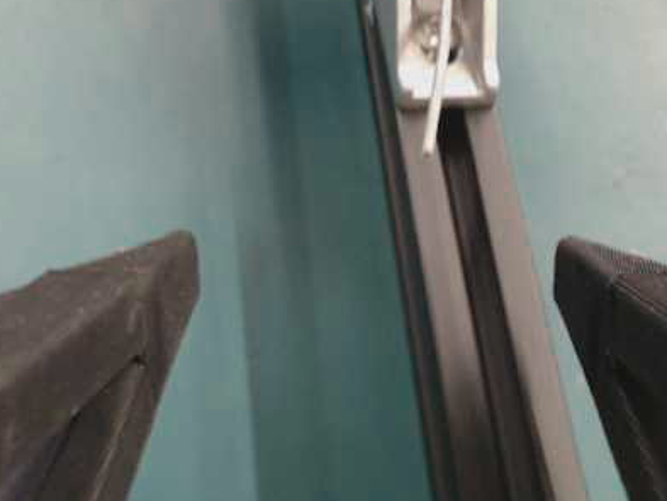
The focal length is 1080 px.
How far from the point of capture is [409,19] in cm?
19.5

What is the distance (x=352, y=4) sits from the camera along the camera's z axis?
0.256 meters

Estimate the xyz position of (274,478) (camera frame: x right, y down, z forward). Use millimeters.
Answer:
(-11, 41, 195)

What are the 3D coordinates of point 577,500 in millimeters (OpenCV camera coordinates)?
(36, 37, 161)

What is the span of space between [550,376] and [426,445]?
0.076ft

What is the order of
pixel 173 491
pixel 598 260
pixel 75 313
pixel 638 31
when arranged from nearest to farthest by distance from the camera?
pixel 75 313 → pixel 598 260 → pixel 173 491 → pixel 638 31

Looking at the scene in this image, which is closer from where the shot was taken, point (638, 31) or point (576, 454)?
point (576, 454)

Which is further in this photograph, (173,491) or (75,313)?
(173,491)

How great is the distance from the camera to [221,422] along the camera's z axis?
0.199 metres

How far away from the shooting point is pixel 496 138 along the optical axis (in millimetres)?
195

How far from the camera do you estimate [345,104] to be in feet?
0.787

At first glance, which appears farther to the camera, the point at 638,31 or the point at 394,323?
the point at 638,31

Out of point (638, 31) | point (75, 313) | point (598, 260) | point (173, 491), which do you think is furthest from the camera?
point (638, 31)

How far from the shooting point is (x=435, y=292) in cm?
17.7

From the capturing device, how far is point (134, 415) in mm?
141

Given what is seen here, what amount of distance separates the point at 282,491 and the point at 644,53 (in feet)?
0.461

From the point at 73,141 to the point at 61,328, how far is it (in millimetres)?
121

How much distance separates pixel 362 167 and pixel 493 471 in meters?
0.086

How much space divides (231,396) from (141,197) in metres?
0.047

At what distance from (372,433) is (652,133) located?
10.1 centimetres

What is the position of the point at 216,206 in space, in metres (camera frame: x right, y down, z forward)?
(-0.024, -0.009, 0.222)

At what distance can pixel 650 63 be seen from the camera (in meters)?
0.258

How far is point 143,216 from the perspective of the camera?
0.219m
